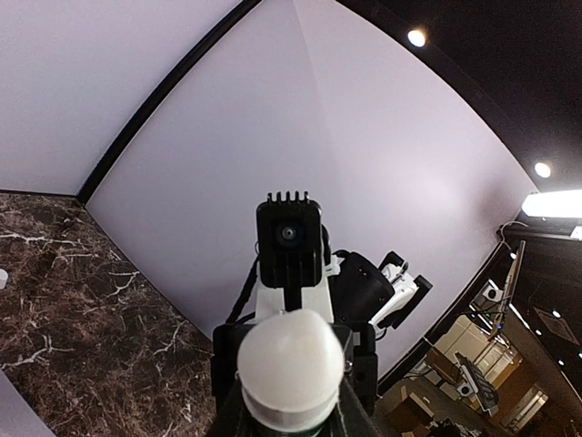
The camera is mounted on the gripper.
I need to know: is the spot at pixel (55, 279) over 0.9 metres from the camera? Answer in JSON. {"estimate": false}
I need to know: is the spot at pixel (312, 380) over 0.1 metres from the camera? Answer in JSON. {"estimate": false}
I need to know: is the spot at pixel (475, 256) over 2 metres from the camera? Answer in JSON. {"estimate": false}
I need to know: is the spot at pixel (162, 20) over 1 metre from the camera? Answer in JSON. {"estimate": false}
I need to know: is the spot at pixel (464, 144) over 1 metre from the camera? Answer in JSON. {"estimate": false}
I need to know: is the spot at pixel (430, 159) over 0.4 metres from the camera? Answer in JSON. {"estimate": true}
